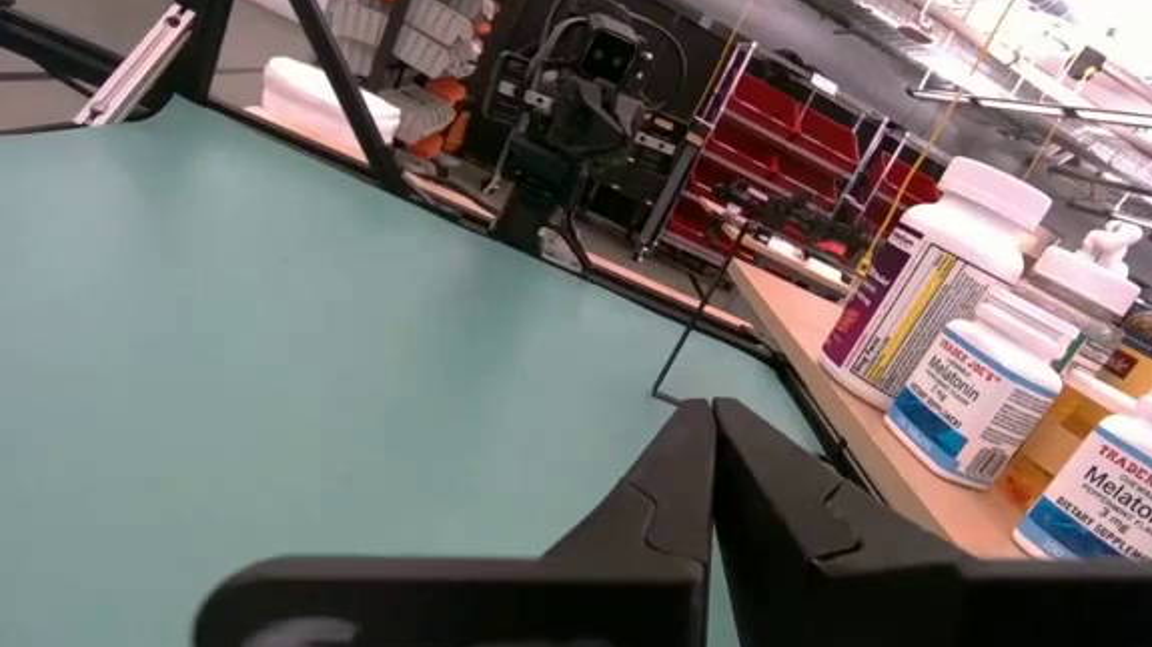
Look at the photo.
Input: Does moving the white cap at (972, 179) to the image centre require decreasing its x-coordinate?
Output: yes
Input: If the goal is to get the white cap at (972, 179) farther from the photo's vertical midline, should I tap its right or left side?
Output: left
